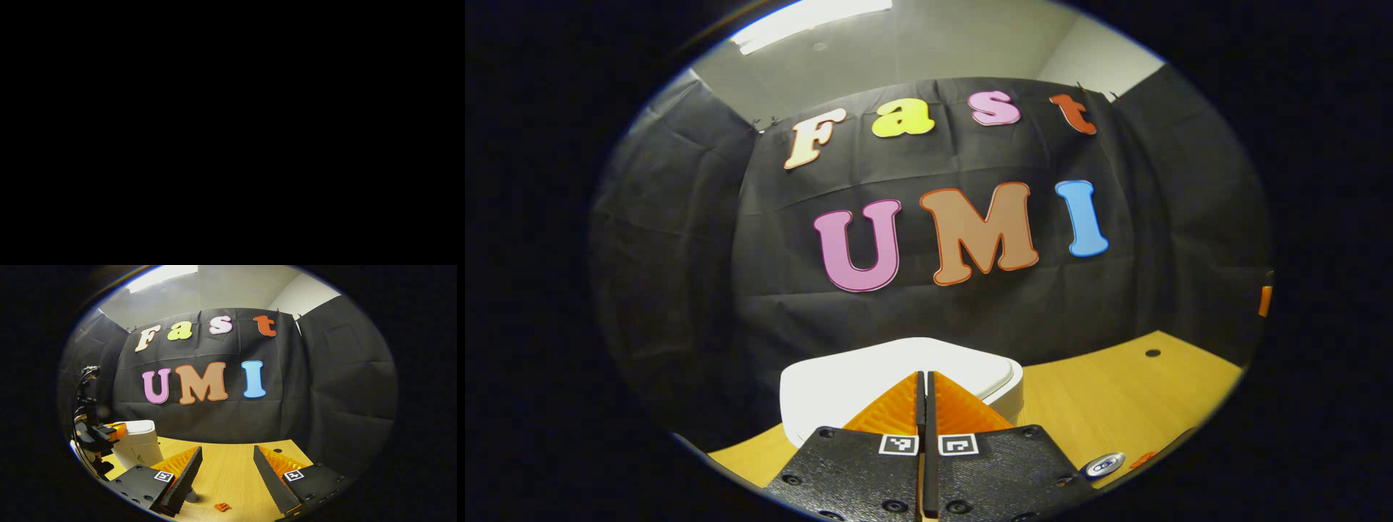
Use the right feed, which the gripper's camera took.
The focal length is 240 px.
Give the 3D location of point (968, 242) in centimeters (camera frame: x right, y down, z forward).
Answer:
(10.7, -6.8, 62.3)

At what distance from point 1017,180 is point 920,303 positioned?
502 mm

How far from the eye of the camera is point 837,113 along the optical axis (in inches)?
27.76

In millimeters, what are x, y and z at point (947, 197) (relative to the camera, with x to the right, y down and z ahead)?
(54, -207, 616)

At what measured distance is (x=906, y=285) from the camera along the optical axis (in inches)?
25.57

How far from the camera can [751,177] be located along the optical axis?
2.340 feet

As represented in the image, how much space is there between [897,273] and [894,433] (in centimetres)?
58.5

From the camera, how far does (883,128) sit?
0.671 m

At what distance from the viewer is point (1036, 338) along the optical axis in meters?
0.601

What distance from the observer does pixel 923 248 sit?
63.7 centimetres

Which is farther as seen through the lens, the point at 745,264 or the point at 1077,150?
the point at 745,264

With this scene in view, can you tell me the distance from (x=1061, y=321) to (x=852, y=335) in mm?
644

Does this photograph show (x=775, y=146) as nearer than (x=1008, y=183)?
No

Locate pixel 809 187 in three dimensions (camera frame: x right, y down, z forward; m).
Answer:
(-0.422, -0.304, 0.686)

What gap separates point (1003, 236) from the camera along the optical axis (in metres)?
0.615

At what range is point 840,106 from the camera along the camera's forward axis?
2.322ft

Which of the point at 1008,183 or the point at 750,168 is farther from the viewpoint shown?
the point at 750,168

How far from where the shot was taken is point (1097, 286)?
1.839 ft

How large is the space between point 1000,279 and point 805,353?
71.6cm

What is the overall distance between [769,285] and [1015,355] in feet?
2.852

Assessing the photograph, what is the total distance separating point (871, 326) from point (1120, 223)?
0.892 meters
